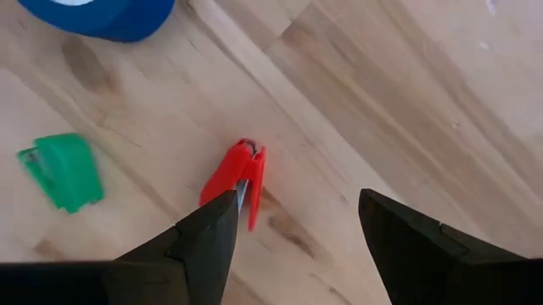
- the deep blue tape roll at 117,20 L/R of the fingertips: Left.
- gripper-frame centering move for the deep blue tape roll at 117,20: 0.072 meters left, 0.067 meters up.
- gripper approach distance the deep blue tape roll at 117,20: 0.020 meters.
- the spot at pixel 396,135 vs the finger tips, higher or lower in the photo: Higher.
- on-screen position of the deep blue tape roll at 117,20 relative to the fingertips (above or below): Above.
